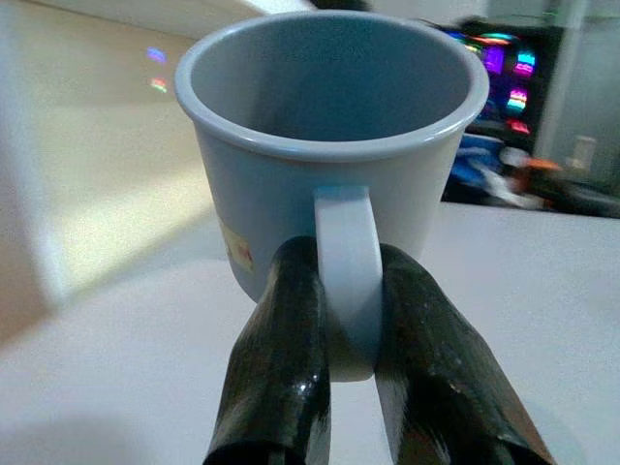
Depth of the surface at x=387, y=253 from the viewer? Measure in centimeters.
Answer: Close to 8.2cm.
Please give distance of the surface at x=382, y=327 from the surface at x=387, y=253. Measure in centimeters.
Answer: Somewhere around 1.6cm.
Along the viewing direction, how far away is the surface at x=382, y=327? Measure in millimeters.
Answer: 74mm, roughly.
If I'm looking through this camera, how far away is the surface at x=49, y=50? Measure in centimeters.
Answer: It's about 32.8cm away.
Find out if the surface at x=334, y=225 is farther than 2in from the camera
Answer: yes
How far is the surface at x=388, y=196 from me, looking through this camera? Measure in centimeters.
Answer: 9.1cm.
